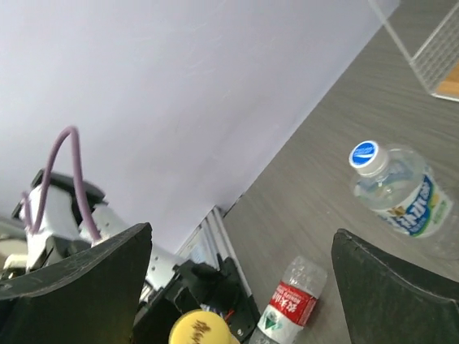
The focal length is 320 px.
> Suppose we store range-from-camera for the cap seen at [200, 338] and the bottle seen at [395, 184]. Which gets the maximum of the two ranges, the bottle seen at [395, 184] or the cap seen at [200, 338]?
The bottle
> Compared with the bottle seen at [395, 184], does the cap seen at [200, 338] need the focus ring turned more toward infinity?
No
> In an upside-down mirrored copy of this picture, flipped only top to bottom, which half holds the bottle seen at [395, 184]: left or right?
Right
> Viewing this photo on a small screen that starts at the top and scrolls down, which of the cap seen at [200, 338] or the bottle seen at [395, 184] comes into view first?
The bottle
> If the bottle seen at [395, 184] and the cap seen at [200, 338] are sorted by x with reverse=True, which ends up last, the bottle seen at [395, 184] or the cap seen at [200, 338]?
The cap
